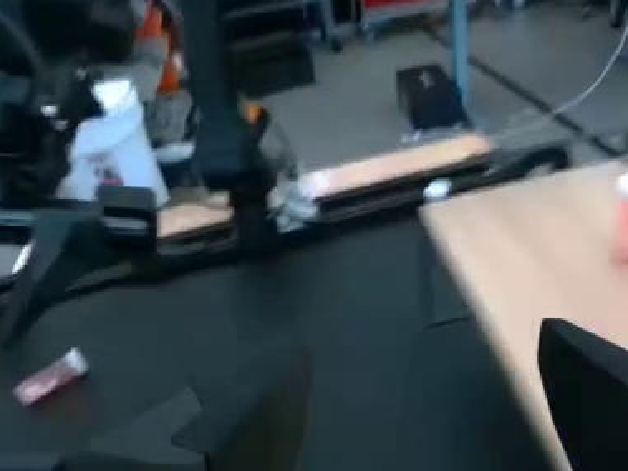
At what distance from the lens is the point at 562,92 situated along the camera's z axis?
2955mm

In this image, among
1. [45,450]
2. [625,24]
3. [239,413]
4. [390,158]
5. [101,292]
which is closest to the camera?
[239,413]

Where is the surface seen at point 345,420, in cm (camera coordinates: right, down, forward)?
(2.9, 16.6, 47.7)

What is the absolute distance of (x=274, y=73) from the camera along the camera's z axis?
3.76 m

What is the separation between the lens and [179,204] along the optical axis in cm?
85.8

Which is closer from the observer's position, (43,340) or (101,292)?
(43,340)

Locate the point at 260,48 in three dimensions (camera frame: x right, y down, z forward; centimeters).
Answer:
(-34.4, -125.0, 367.8)

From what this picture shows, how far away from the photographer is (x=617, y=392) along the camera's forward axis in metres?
0.07

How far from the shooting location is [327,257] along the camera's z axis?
686 millimetres

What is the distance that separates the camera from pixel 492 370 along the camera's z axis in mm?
488

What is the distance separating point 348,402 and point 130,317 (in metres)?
0.31

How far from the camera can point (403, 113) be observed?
3124 millimetres

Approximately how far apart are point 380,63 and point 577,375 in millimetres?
4120

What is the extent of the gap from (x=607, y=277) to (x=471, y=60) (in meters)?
3.60

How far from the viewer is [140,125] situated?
2392mm

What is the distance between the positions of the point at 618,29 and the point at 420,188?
12.472ft

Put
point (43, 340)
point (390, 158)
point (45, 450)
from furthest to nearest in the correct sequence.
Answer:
point (390, 158), point (43, 340), point (45, 450)

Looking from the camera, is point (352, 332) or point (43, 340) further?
point (43, 340)

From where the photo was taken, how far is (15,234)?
345mm

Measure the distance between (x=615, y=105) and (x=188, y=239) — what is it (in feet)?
8.97

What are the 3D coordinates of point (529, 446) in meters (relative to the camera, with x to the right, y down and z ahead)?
(0.176, 0.173, 0.416)

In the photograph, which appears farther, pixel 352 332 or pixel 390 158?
pixel 390 158

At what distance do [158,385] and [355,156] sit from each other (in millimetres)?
2347
